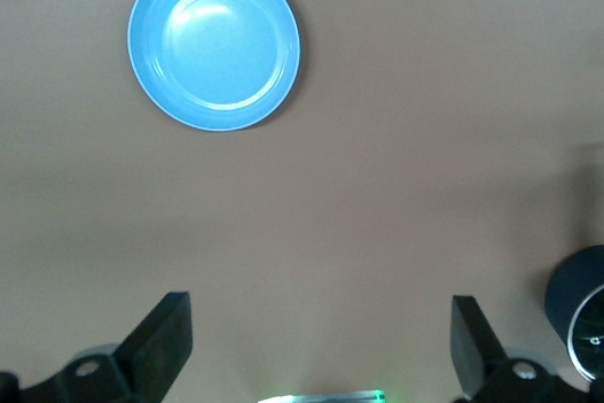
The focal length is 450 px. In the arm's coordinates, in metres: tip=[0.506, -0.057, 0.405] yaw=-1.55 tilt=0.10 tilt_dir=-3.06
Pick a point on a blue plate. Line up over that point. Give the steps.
Blue plate: pixel (212, 30)
Spot straight below the gripper: (340, 121)
Error right in the picture ≈ -0.151 m
Error up in the picture ≈ 0.114 m
Picture right, in the arm's axes = (cos(yaw), sin(yaw)) = (cos(-1.55), sin(-1.55)) = (0.021, -1.000)
Picture up, in the arm's axes = (-sin(yaw), cos(yaw)) = (1.000, 0.021)
Move = error right * picture right + error up * picture up = -0.151 * (0.021, -1.000) + 0.114 * (1.000, 0.021) = (0.111, 0.153) m
Goal = tip + move = (0.506, -0.057) + (0.111, 0.153) = (0.617, 0.096) m
Distance to move = sqrt(0.111^2 + 0.153^2) = 0.189 m
Lined up to begin with (within 0.02 m)? 0.189 >= 0.02, so no
